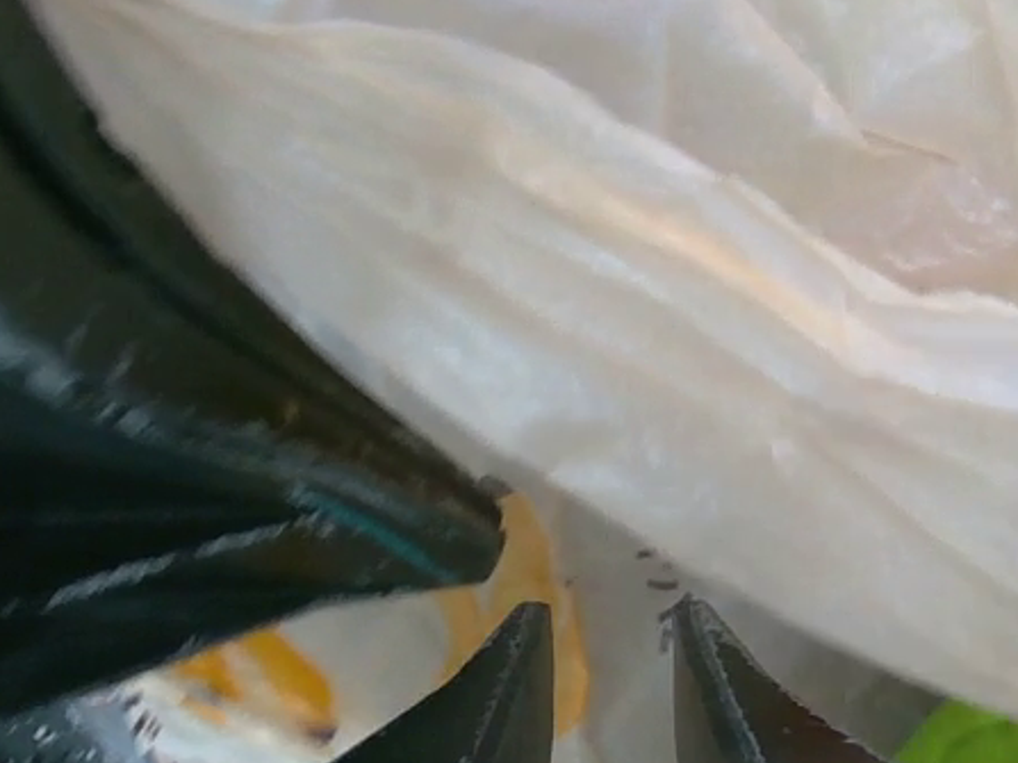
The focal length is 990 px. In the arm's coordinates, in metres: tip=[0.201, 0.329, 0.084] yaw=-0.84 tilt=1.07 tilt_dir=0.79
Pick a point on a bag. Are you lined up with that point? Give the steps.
Bag: pixel (898, 358)
Where the gripper would land if it went straight down: (649, 641)
Error right in the picture ≈ 0.036 m
Error up in the picture ≈ 0.023 m
Picture right, in the arm's axes = (cos(yaw), sin(yaw)) = (cos(-0.84), sin(-0.84)) = (0.667, -0.745)
Picture up, in the arm's axes = (-sin(yaw), cos(yaw)) = (0.745, 0.667)
Move = error right · picture right + error up · picture up = 0.036 · (0.667, -0.745) + 0.023 · (0.745, 0.667) = (0.041, -0.011) m
Target = tip + move = (0.201, 0.329) + (0.041, -0.011) = (0.242, 0.318) m
Distance to move = √(0.041² + (-0.011)²) = 0.042 m
Lined up (within 0.02 m)? 0.042 ≥ 0.02, so no
